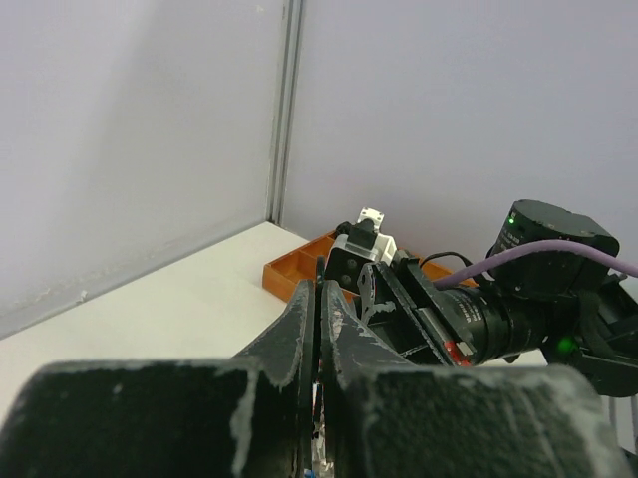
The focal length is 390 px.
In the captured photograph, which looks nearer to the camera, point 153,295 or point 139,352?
point 139,352

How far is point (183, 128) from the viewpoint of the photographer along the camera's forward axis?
67.1 cm

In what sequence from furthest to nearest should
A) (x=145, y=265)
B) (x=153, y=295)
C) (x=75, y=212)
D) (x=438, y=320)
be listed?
(x=145, y=265) > (x=153, y=295) > (x=75, y=212) > (x=438, y=320)

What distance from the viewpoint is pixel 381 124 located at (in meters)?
0.760

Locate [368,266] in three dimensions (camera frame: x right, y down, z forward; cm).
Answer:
(3.2, 2.1, 28.6)

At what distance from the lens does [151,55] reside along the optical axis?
22.49 inches

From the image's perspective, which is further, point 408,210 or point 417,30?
point 408,210

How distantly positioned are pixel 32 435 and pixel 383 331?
233mm

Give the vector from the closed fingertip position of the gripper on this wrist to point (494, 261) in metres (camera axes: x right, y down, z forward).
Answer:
(0.117, -0.004, 0.113)

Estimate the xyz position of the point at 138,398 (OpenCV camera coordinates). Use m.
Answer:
(-0.015, 0.013, 0.032)

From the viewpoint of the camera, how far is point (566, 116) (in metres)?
0.597

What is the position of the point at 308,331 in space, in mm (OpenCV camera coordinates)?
(-4, 23, 96)

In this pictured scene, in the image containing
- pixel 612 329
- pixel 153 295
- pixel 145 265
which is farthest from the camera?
pixel 145 265

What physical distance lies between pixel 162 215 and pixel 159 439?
732 millimetres

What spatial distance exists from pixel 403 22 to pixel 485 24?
14.0 centimetres

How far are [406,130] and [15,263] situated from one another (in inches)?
25.88

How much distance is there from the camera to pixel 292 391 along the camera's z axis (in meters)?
0.042

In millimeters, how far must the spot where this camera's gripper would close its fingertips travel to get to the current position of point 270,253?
668

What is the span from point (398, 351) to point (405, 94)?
58.8cm

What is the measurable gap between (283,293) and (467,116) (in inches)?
17.37

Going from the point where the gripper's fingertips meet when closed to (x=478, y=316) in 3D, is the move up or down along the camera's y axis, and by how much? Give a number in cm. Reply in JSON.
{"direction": "down", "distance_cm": 3.4}

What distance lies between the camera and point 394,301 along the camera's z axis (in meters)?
0.261

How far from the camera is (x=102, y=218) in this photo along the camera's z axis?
1.982 ft

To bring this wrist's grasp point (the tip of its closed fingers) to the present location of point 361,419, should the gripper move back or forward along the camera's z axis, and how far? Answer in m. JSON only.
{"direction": "back", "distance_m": 0.115}

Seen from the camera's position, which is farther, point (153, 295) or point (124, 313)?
point (153, 295)

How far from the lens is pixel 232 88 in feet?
2.379

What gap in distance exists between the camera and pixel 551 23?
0.570 m
